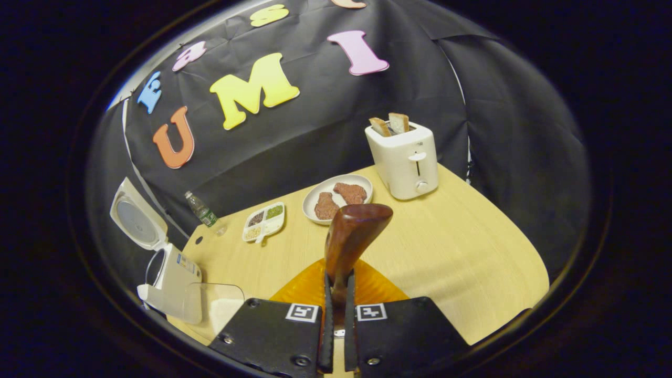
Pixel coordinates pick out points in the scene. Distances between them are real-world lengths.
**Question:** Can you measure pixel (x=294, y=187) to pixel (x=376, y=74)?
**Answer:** 65.2 cm

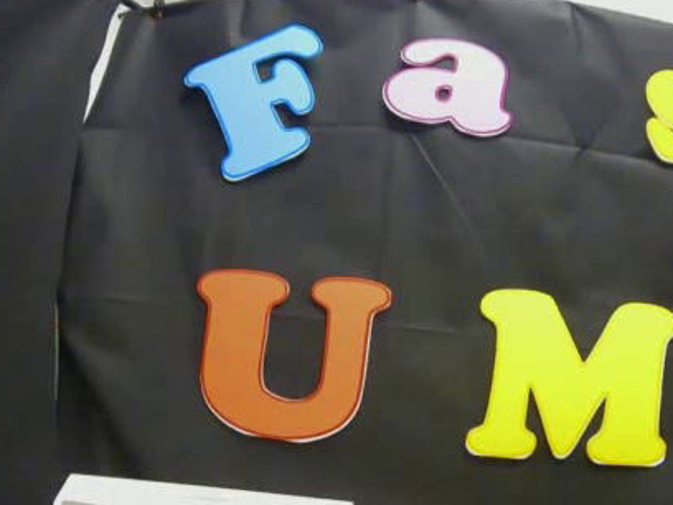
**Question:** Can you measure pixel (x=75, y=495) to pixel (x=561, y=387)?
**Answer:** 69.0 cm

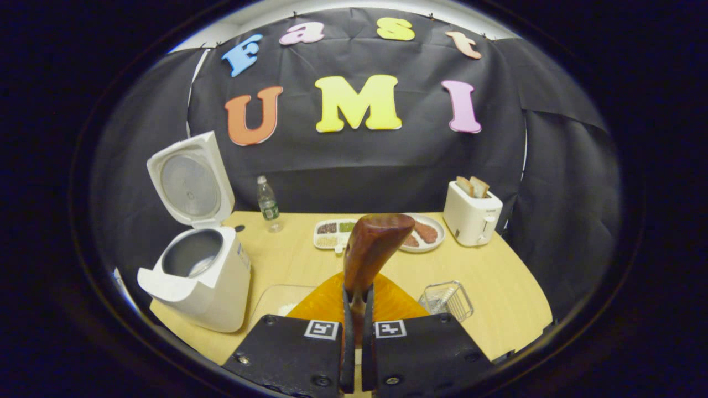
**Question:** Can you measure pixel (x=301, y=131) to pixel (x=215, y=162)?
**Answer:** 47.7 cm

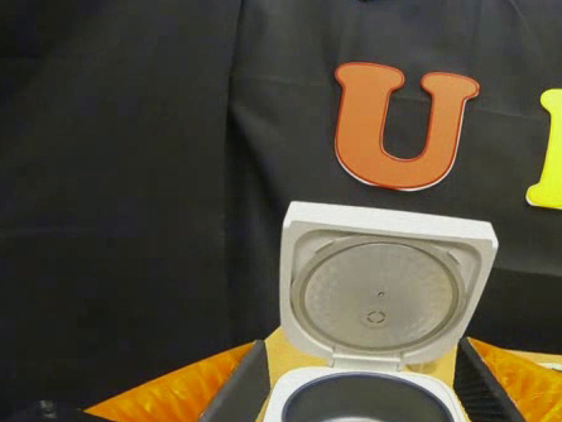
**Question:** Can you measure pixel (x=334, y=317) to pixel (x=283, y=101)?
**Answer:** 60.1 cm

